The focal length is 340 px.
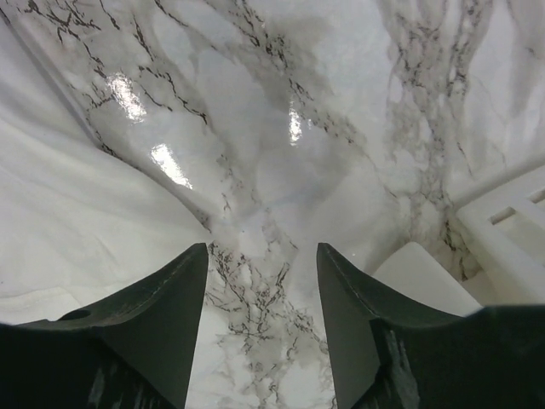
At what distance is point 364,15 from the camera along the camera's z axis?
145 millimetres

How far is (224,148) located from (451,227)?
15.6 cm

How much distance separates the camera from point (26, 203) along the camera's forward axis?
172 millimetres

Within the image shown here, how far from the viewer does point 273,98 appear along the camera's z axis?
0.16 metres

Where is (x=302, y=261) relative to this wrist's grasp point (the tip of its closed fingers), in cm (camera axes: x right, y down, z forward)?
(2.4, 1.6, 7.0)

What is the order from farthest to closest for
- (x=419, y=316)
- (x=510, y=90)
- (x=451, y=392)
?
1. (x=510, y=90)
2. (x=419, y=316)
3. (x=451, y=392)

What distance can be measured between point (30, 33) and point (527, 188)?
0.24m

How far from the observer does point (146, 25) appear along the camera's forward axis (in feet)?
0.45

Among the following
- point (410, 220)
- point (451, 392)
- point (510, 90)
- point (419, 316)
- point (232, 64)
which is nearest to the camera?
point (451, 392)

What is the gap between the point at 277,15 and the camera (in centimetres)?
14.1

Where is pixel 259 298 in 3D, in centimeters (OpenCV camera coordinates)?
(-1.1, 6.4, 23.3)

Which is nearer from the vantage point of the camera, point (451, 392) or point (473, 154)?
point (451, 392)

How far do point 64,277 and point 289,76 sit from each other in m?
0.18

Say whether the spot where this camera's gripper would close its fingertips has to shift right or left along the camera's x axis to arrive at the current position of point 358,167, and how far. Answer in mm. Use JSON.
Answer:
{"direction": "right", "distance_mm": 53}

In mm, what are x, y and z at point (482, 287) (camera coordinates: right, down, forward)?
(143, 56, 228)

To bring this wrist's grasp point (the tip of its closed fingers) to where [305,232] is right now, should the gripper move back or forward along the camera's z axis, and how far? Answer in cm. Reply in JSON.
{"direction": "forward", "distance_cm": 5.7}

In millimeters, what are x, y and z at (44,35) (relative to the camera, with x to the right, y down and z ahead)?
(-94, -69, 134)

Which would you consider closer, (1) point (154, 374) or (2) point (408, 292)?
(1) point (154, 374)

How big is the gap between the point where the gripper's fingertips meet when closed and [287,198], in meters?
0.05

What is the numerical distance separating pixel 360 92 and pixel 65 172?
152 millimetres

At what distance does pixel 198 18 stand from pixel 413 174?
0.14m

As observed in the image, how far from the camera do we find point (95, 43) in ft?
0.45

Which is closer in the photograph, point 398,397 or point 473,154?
point 398,397

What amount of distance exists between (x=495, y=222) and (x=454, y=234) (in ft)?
0.17

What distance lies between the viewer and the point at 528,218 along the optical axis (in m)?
0.16

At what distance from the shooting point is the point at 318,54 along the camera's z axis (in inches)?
5.94

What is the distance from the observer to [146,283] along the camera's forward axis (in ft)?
0.32
